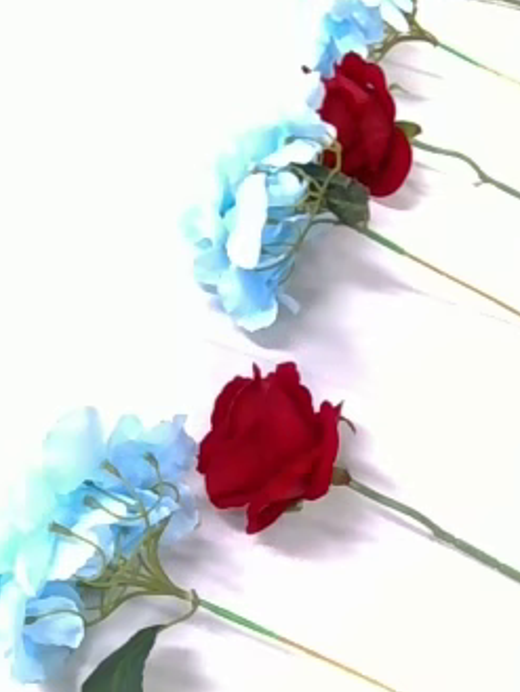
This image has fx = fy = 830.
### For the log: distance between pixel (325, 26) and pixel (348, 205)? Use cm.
18.6 centimetres

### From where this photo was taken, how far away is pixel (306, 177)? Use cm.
50.7 centimetres

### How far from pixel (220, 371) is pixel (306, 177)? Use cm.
12.7 centimetres

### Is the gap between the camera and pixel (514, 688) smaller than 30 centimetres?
no

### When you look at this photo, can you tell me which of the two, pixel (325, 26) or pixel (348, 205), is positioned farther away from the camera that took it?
pixel (325, 26)

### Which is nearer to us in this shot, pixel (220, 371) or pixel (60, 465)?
pixel (60, 465)

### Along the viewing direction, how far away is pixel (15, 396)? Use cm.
47.7 centimetres

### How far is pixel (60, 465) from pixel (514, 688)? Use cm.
27.7 centimetres

